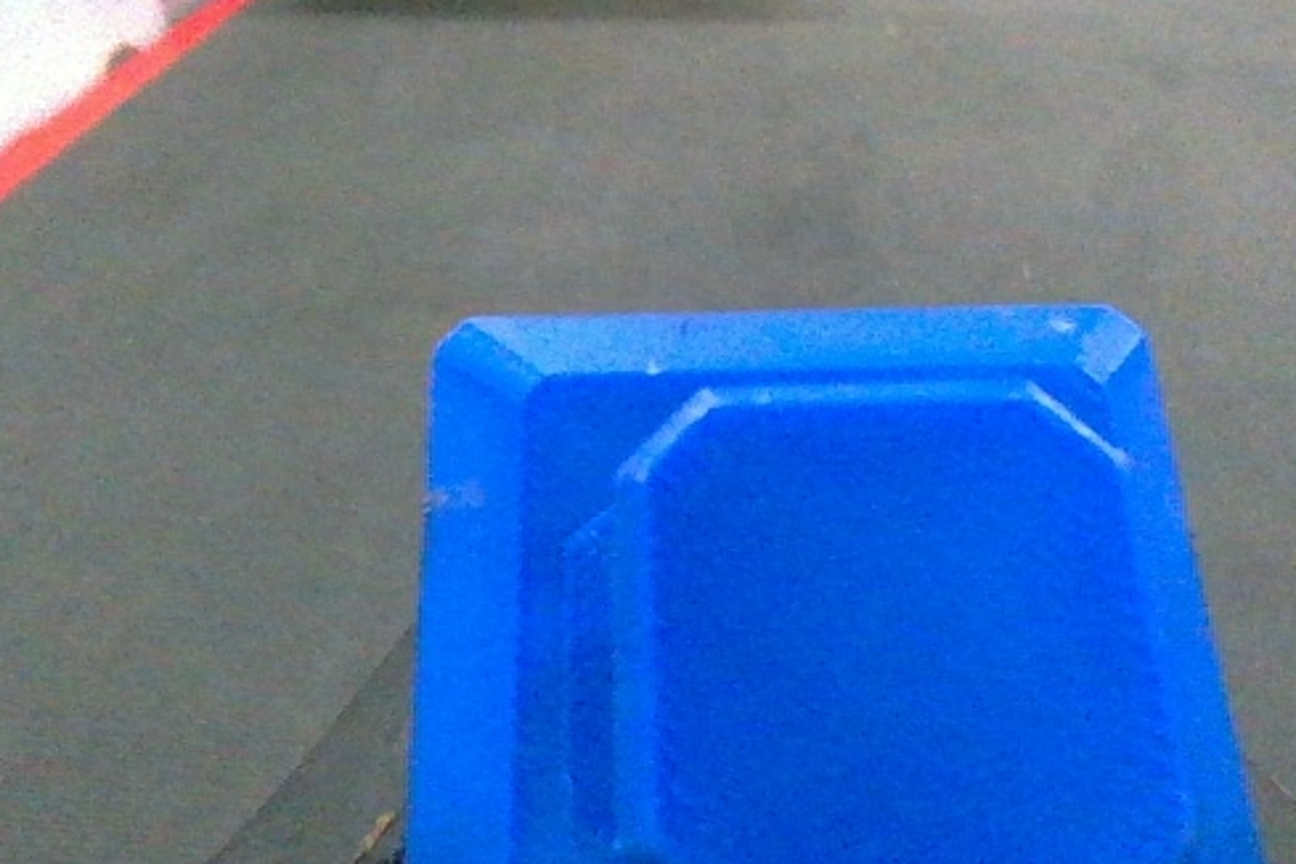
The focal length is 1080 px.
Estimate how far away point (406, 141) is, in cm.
76.6
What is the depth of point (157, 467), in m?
0.480
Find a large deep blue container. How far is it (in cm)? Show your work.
Location: (817, 653)
Edges: (420, 636), (1209, 636)
Size in the image = 1209 - 420 = 789 px
Actual size ≈ 4.7 cm
Distance = focal length · actual size / size in the image = 1080 · 4.7 / 789 = 6.4 cm
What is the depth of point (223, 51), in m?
0.927
